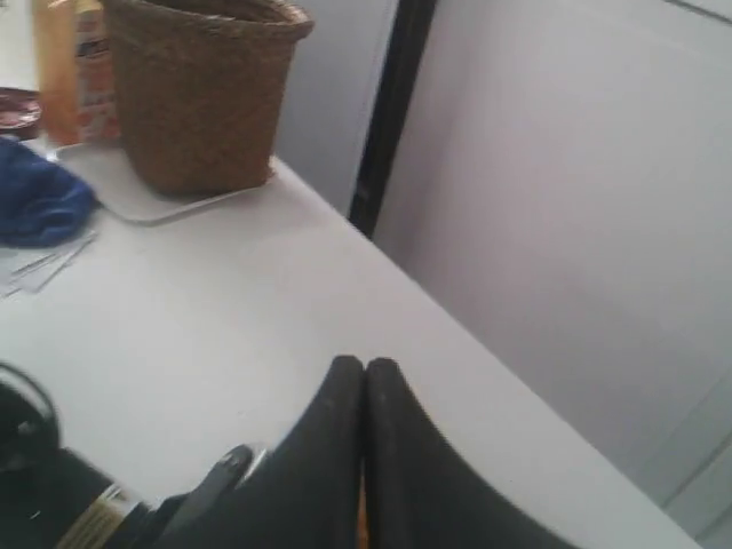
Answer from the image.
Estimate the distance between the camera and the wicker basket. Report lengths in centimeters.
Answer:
I'd estimate 61.4 cm.
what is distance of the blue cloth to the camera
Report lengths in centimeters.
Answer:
Approximately 59.7 cm.
